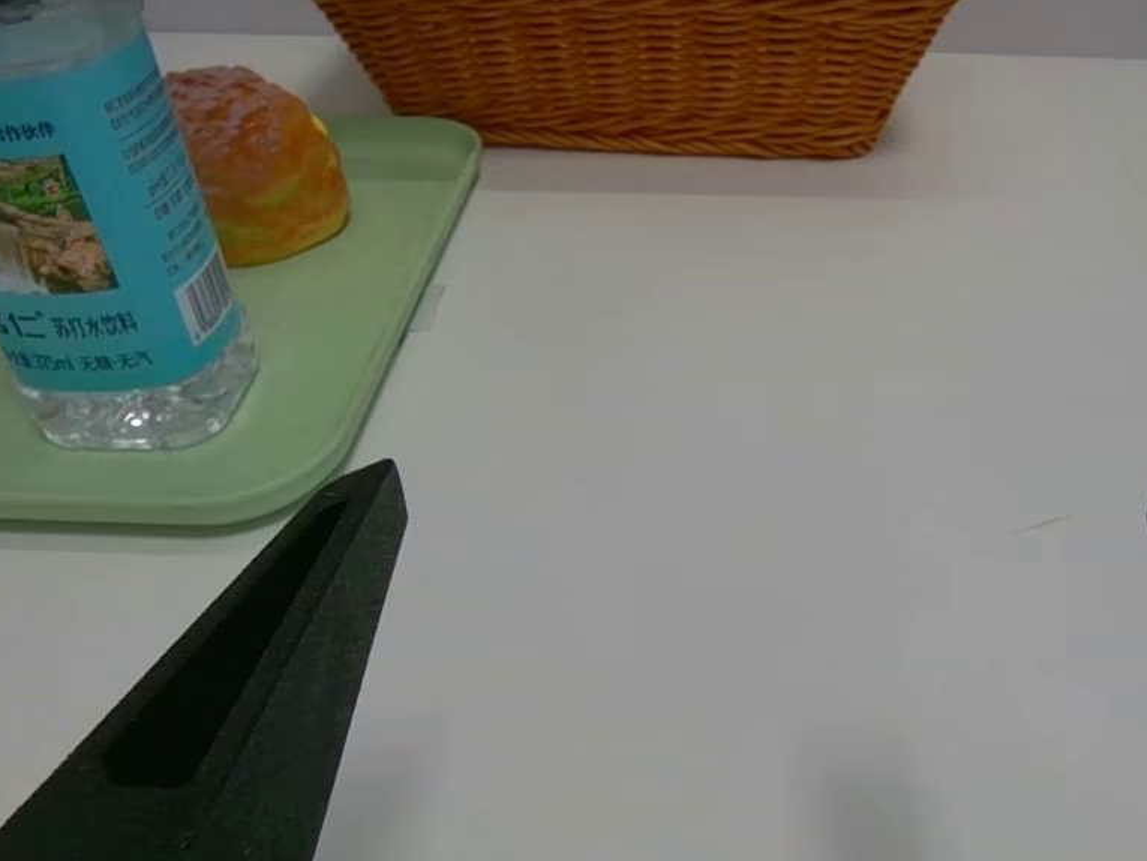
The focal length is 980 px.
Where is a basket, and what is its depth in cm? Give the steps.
Location: (672, 71)
Opposite edges: (368, 72), (910, 72)
Size in the image = 910 - 368 = 542 px
Physical size ~ 23.5 cm
Distance = focal length * physical size / size in the image = 980 * 23.5 / 542 = 42.5 cm
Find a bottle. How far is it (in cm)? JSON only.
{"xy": [5, 78], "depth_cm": 20.9}
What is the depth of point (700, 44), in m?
0.399
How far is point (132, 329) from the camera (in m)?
0.255
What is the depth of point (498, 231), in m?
0.392
